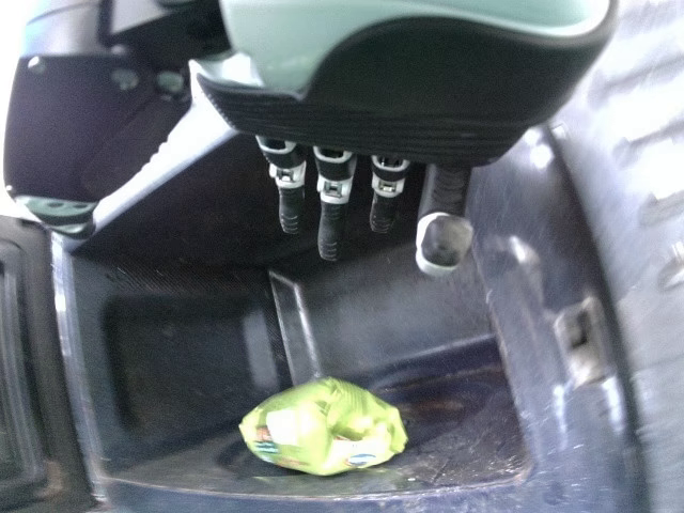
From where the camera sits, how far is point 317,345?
1.631 feet

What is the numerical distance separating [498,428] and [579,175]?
139mm

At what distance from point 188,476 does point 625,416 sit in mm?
244

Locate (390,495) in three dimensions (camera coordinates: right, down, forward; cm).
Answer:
(0.8, 9.8, 14.2)

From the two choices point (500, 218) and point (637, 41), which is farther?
point (500, 218)

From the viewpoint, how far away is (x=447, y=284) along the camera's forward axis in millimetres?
427

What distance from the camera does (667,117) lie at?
90 millimetres

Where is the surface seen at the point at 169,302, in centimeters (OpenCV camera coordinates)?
(-20.0, 5.2, 36.4)

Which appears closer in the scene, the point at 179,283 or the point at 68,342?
the point at 68,342

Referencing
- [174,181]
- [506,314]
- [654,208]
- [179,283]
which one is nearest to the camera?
[654,208]

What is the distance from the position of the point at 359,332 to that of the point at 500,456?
330mm

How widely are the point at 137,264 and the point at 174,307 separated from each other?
0.195 feet

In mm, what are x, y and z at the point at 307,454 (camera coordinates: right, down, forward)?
(-31, 100, 179)

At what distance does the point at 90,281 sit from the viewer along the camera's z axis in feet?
0.95

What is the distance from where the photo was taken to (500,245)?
13.1 centimetres

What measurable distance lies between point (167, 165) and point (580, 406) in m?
0.24

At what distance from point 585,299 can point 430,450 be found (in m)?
0.12

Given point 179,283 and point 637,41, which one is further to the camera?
point 179,283

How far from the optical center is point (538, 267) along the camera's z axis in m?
0.12

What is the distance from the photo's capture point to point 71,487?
0.681 ft

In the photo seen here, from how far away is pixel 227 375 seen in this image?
1.327ft

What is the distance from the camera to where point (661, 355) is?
0.09 meters

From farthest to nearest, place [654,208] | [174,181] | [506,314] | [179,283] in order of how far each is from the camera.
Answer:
[179,283] > [174,181] > [506,314] > [654,208]
